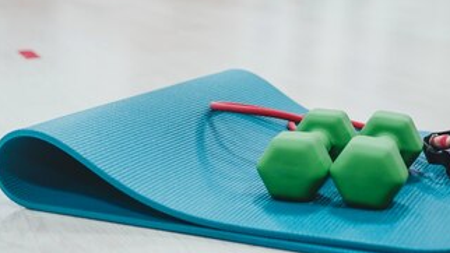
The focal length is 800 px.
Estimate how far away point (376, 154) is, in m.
1.429
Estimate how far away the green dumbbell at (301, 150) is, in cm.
147.9
